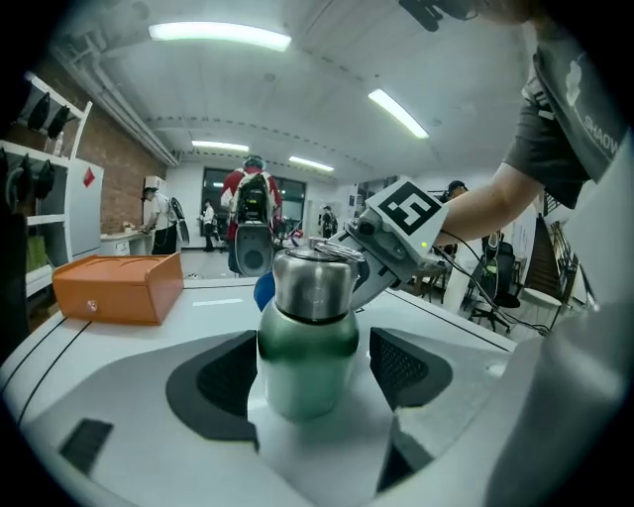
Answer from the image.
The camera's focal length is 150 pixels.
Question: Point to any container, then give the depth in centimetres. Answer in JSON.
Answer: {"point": [307, 337], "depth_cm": 6.7}

